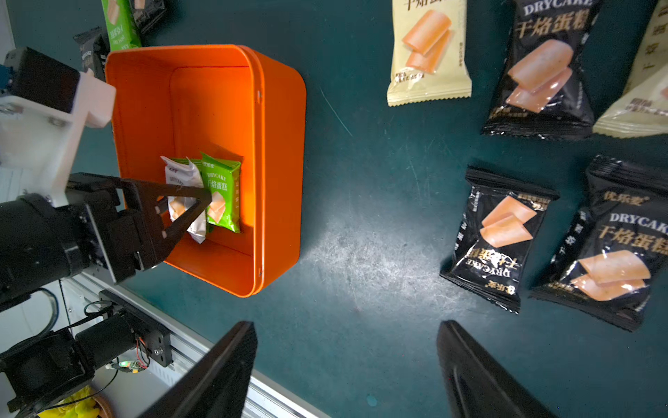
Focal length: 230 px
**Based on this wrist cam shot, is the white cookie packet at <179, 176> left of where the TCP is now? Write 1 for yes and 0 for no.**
1

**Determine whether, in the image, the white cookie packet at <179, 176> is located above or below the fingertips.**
Above.

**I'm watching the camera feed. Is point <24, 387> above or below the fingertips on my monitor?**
Below.

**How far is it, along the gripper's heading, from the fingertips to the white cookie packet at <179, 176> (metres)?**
0.168 metres.

